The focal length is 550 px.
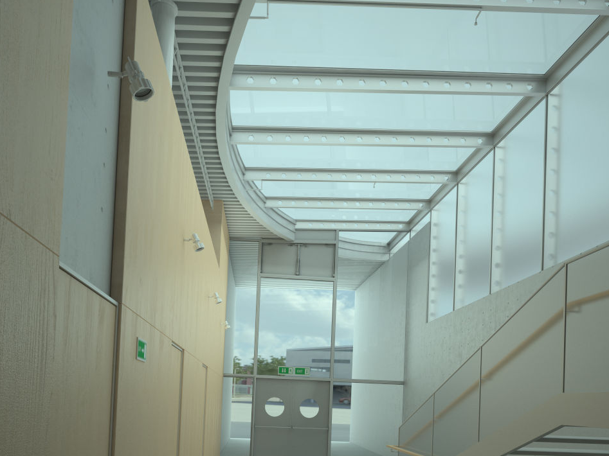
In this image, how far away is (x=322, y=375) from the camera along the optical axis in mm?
13689

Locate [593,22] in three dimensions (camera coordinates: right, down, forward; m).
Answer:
(3.44, -2.33, 7.43)

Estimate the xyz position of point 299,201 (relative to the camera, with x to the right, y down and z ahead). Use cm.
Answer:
(-12, -55, 1318)

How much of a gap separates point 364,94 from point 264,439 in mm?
8490

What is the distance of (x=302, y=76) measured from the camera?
826cm

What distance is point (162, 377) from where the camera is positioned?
4.62 m

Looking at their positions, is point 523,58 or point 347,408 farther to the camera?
point 347,408

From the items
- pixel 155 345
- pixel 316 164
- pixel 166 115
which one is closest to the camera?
pixel 155 345

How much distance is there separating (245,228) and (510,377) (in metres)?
9.59

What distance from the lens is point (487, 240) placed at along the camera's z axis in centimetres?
986

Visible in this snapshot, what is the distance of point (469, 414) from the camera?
563 centimetres

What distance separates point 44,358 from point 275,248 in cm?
1259

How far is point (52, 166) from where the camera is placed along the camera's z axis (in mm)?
2258

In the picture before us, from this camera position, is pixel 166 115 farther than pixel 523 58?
No

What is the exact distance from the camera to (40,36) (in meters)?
2.21

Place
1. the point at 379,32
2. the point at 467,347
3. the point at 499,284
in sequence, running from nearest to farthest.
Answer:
1. the point at 379,32
2. the point at 499,284
3. the point at 467,347

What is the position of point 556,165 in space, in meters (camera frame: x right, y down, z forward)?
(3.41, -0.80, 7.91)

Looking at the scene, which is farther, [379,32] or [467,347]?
[467,347]

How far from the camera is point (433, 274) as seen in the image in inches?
498

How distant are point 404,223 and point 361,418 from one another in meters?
5.30

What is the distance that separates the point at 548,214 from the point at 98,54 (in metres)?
6.48

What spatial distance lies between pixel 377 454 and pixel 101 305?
11.9 m

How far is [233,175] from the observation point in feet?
33.6
